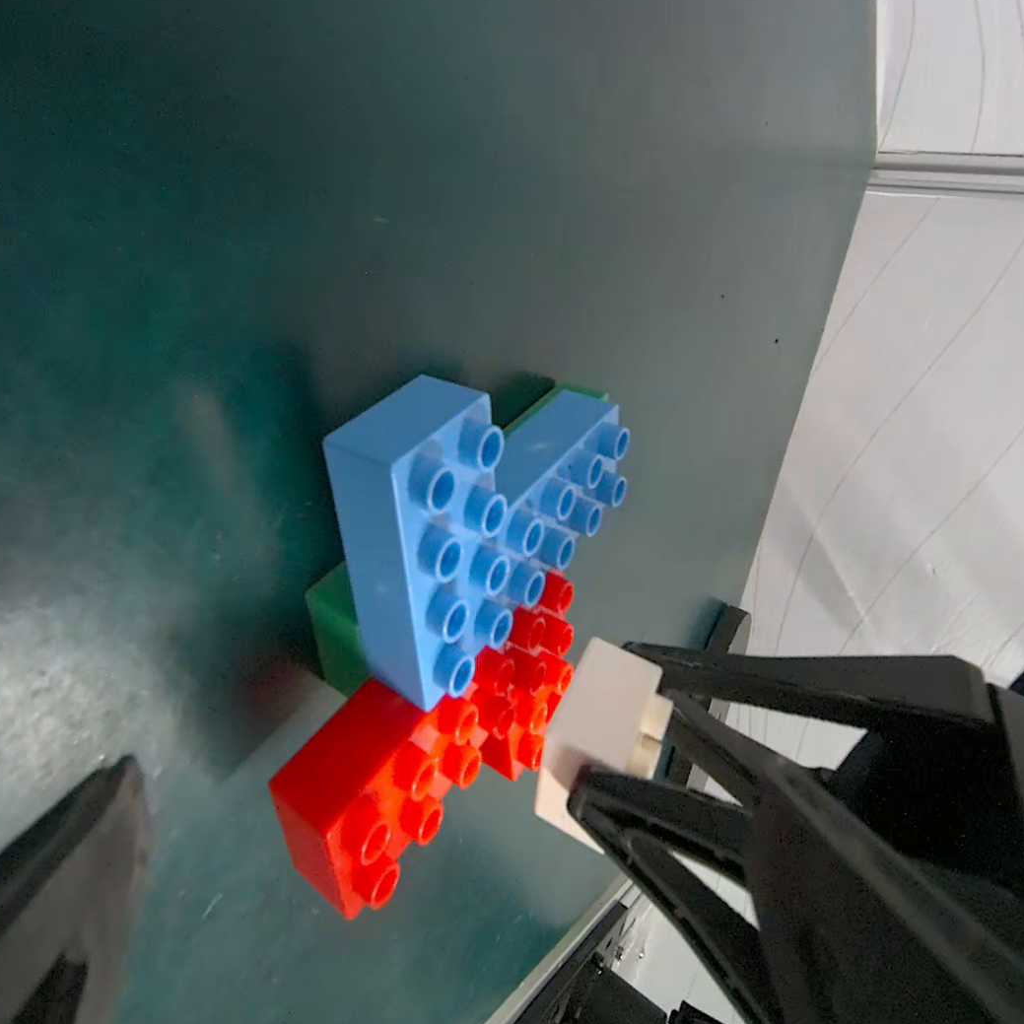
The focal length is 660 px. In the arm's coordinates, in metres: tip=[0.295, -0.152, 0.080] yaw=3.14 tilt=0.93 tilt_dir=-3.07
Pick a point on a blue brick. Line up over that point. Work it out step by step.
Blue brick: at (411, 460)
Where the gripper would land: (177, 622)
Offset right in the picture ≈ 0.032 m
Offset up in the picture ≈ 0.032 m
Picture right, in the arm's axes = (cos(yaw), sin(yaw)) = (cos(3.14), sin(3.14)) = (-1.000, 0.002)
Picture up, in the arm's axes = (-sin(yaw), cos(yaw)) = (-0.002, -1.000)
Move = offset right * picture right + offset up * picture up = 0.032 * (-1.000, 0.002) + 0.032 * (-0.002, -1.000) = (-0.032, -0.032) m
New position = tip + move = (0.295, -0.152) + (-0.032, -0.032) = (0.263, -0.184) m
Length of the move = sqrt((-0.032)^2 + (-0.032)^2) = 0.045 m
Lined up already (within 0.02 m)? 0.045 >= 0.02, so no
